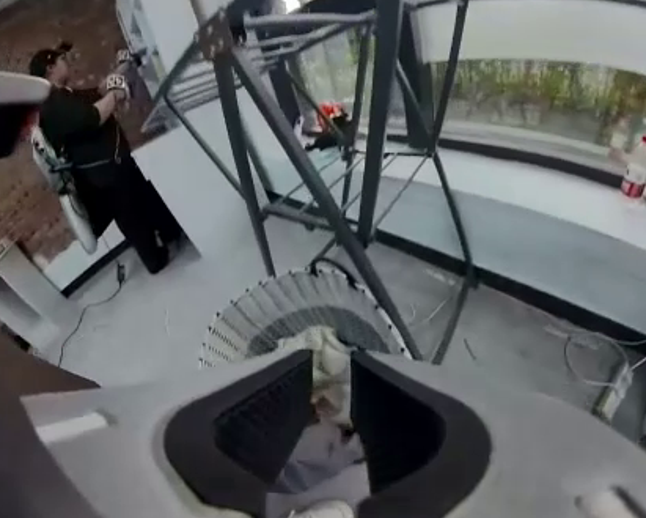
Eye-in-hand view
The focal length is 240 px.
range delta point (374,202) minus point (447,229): -0.46 metres
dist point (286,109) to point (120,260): 1.89 metres
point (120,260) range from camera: 1.74 metres
